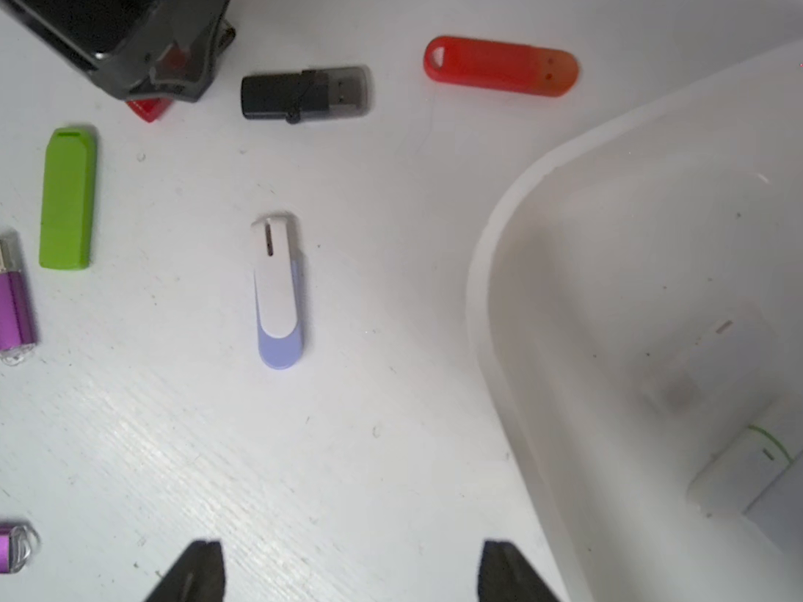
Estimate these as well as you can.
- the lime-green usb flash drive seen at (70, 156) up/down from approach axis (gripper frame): up by 4.0 cm
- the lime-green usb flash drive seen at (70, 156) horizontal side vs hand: left
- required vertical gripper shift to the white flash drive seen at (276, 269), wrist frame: up by 0.1 cm
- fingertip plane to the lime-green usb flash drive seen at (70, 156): 15.0 cm
